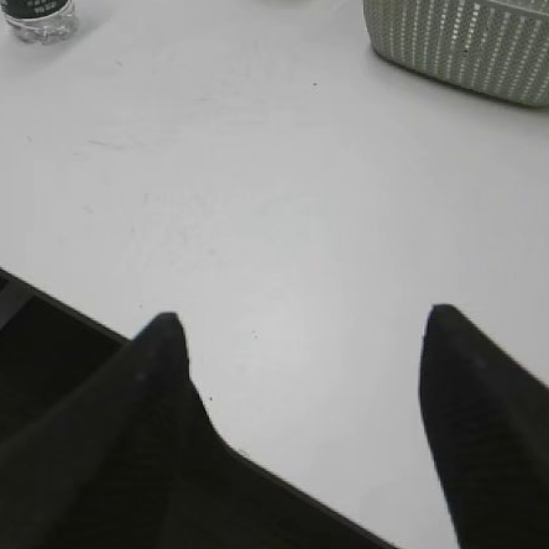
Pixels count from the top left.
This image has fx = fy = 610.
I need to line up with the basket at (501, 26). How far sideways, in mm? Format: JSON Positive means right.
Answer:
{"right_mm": 147}
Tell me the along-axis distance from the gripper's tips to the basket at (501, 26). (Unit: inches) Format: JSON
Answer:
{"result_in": 14.0}
